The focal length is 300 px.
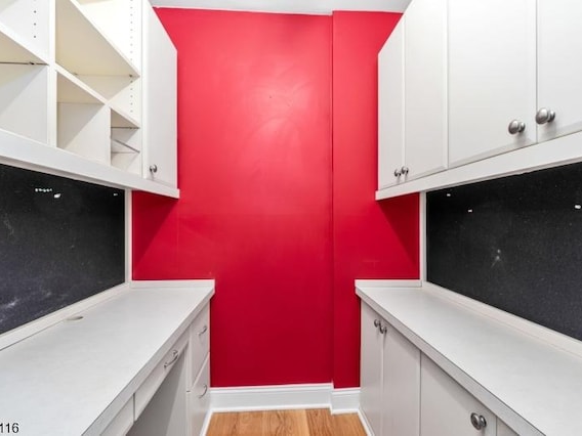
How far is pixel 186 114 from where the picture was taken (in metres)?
1.95

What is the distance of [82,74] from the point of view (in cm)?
143

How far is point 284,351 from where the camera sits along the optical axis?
199 centimetres

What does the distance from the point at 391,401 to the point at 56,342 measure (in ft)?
4.62

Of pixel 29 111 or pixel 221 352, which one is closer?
pixel 29 111

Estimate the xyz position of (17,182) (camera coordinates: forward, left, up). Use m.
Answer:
(1.13, 1.01, 0.13)

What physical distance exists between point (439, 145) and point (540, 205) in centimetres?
43

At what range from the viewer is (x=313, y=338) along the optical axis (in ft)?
6.56

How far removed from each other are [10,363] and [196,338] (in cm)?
76

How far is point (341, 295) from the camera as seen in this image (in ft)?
6.38

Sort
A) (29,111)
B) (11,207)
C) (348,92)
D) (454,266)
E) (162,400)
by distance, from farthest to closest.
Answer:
(348,92) > (454,266) > (162,400) > (11,207) > (29,111)

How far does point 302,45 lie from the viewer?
6.56ft

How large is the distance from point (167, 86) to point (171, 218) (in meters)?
0.79

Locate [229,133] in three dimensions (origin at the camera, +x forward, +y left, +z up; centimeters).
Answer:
(197, 40, 55)

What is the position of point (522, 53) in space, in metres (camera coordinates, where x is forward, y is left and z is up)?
(0.83, -0.64, 0.46)

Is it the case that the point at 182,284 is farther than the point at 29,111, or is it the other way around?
the point at 182,284

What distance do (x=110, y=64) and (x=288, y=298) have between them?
1.58 meters

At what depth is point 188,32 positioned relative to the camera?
195 cm

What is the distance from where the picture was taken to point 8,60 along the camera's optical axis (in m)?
0.86

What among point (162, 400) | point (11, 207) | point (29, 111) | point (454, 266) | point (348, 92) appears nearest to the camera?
point (29, 111)

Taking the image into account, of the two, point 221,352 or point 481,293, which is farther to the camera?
point 221,352

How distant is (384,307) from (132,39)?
5.79ft

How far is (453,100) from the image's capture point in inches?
44.7
